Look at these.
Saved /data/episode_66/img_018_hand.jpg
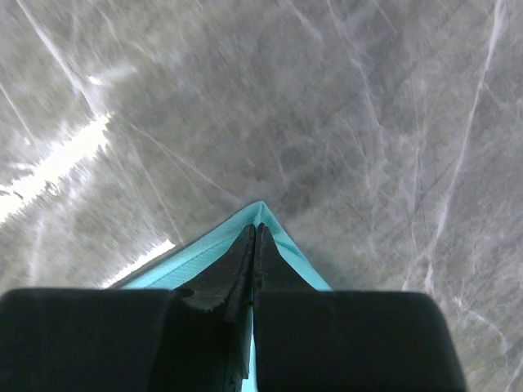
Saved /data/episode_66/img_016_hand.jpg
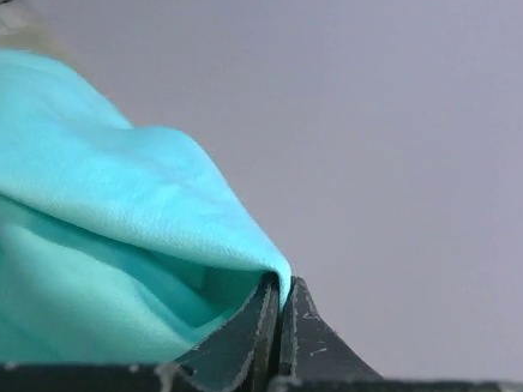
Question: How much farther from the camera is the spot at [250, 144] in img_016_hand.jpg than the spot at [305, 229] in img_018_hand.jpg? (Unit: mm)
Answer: 467

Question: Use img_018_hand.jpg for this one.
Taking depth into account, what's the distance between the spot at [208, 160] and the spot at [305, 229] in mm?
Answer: 59

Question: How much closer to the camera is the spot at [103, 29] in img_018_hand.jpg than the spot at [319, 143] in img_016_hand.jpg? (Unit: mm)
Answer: 477

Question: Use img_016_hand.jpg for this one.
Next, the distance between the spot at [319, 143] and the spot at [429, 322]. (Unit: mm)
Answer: 348

